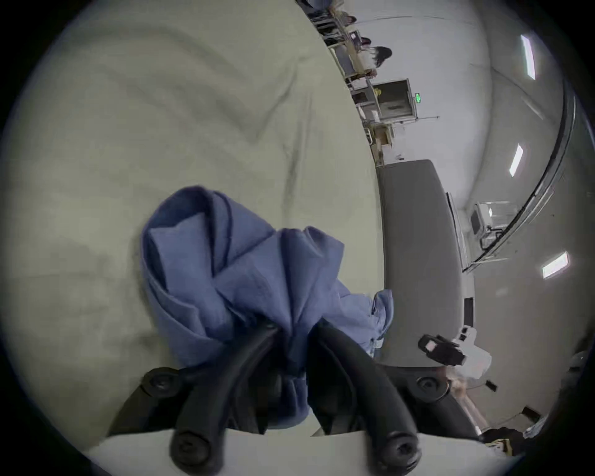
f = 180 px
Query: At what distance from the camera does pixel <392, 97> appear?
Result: 14.2 feet
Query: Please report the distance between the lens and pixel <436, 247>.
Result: 2.7 feet
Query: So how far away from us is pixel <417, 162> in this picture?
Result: 3.7 feet
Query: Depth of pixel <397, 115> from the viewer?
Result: 15.1 feet
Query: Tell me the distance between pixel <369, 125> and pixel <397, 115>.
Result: 4.0 feet
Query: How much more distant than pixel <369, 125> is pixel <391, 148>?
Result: 3.2 feet
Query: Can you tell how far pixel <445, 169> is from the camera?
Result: 19.1 feet
